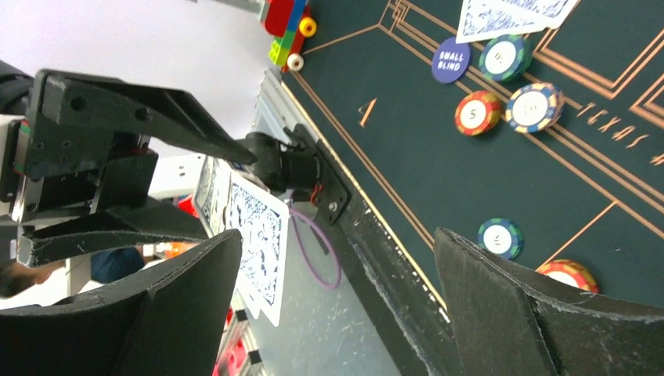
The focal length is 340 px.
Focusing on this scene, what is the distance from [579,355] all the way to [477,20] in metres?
0.359

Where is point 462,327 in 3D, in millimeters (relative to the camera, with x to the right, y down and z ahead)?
(41, 45, 112)

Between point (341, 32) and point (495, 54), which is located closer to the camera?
point (495, 54)

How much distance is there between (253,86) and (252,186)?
2.008 feet

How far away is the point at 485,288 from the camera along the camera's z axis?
0.315 feet

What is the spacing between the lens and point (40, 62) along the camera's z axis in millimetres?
543

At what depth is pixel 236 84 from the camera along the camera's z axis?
722 millimetres

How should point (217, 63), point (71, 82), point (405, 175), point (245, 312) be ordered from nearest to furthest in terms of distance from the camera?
point (71, 82)
point (405, 175)
point (217, 63)
point (245, 312)

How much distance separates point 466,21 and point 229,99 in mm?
536

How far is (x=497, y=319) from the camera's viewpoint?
8.8 cm

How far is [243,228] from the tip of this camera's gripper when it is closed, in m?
0.077

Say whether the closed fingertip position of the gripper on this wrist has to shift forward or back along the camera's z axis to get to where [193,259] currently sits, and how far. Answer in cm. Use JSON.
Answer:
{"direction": "back", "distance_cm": 4.6}

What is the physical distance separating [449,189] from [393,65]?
179 mm

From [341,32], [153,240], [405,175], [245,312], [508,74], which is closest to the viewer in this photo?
[153,240]

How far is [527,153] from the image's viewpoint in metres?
0.304

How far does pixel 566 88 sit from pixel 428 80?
0.485ft

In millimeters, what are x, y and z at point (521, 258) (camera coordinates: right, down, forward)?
(168, 60, 310)

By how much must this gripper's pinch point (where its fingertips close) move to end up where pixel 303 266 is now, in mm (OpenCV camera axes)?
(-61, 107, 465)

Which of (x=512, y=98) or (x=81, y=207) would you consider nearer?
(x=81, y=207)

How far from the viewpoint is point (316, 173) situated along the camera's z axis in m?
0.553

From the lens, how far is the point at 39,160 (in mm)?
185

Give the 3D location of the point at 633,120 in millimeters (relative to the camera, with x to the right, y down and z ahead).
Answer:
(214, -52, 243)

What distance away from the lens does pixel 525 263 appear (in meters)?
0.307

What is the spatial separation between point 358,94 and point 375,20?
100 millimetres

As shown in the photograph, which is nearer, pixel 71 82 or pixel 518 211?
pixel 71 82

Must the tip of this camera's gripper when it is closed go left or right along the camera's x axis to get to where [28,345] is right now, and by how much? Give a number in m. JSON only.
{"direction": "left", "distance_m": 0.044}

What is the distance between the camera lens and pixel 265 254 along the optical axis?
177 mm
